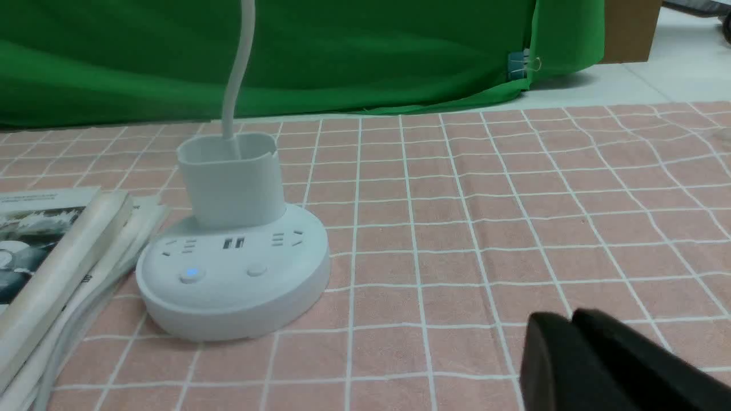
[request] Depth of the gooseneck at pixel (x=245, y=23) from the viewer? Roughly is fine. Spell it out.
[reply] Thirty-two centimetres
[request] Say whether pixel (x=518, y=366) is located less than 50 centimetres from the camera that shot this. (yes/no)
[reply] Yes
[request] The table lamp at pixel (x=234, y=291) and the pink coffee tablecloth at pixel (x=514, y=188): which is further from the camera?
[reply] The pink coffee tablecloth
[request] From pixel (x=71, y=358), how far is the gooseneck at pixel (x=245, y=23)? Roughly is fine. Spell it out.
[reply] Twenty-four centimetres
